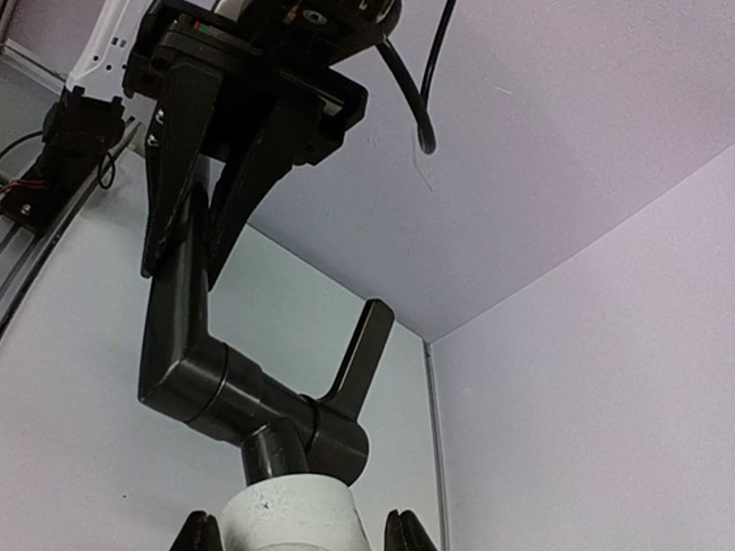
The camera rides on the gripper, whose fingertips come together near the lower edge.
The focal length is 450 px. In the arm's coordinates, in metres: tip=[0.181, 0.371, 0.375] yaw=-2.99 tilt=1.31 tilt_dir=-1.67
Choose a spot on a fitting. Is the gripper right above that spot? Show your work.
Fitting: pixel (296, 520)
Spot straight below the gripper: (333, 530)
Gap right in the image ≈ -0.011 m
Gap up in the image ≈ 0.001 m
Image right, in the arm's axes = (cos(yaw), sin(yaw)) = (cos(-2.99), sin(-2.99)) = (-0.989, -0.151)
Image up, in the arm's axes = (-sin(yaw), cos(yaw)) = (0.151, -0.989)
Move = gap right × image right + gap up × image up = -0.011 × (-0.989, -0.151) + 0.001 × (0.151, -0.989) = (0.011, 0.001) m
Target = tip + move = (0.181, 0.371) + (0.011, 0.001) = (0.192, 0.372) m
Distance to move = √(0.011² + 0.001²) = 0.011 m
Lined up (within 0.02 m)? 0.011 < 0.02, so yes
